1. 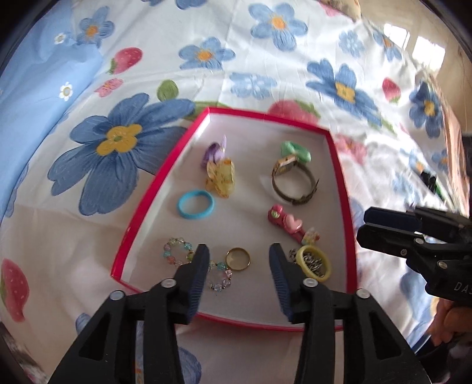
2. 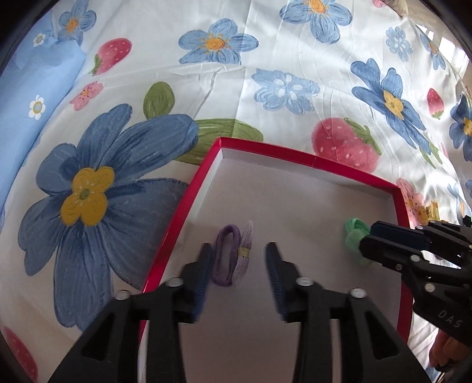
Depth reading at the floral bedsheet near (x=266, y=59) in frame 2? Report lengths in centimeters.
The floral bedsheet near (x=266, y=59) in frame 2 sits about 25.0 centimeters away.
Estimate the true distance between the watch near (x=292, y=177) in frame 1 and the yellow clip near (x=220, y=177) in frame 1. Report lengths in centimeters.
Around 9.5 centimeters.
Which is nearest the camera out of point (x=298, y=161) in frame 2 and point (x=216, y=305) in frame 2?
The nearer one is point (x=216, y=305) in frame 2.
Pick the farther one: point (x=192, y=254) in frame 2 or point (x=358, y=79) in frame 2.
Looks like point (x=358, y=79) in frame 2.
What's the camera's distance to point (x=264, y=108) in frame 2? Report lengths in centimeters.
Roughly 23.1 centimeters from the viewpoint.
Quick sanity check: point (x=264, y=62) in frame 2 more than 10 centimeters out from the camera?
Yep
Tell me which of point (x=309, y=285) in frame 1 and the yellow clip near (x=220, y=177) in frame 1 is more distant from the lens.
That's the yellow clip near (x=220, y=177) in frame 1.
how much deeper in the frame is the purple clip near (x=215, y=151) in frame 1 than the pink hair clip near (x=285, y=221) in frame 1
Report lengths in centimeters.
I'd say 4.3 centimeters.
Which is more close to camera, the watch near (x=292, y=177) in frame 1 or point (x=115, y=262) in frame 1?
Point (x=115, y=262) in frame 1, I think.
